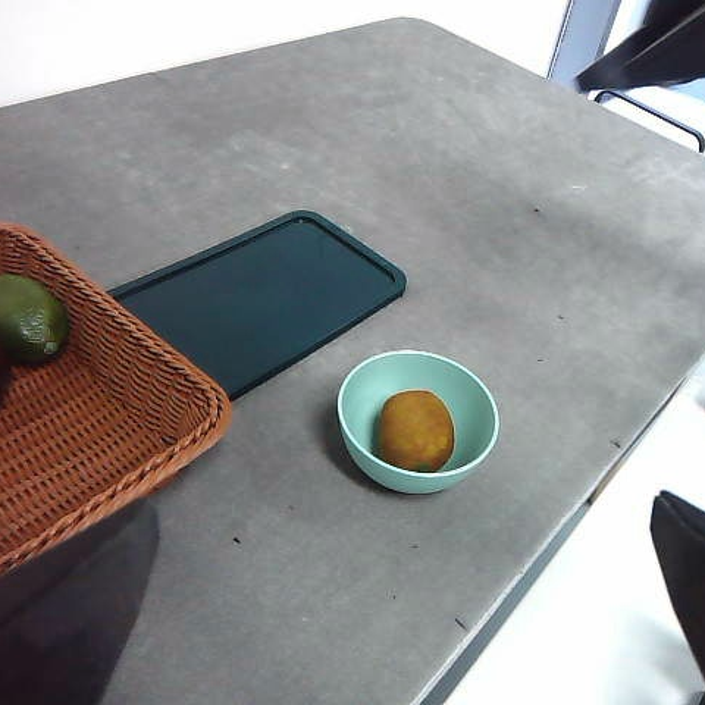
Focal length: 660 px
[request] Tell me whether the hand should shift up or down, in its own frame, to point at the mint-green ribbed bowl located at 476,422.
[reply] The gripper should go down.
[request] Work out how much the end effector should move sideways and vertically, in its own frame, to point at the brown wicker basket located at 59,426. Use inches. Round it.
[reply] Go 10 in left and 6 in down.
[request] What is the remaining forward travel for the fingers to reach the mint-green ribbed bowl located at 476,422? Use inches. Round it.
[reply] Close to 14 in.
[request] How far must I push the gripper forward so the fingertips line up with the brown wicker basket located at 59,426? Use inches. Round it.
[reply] Looks like 13 in.
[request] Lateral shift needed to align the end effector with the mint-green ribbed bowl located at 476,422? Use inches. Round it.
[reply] Should be 2 in right.
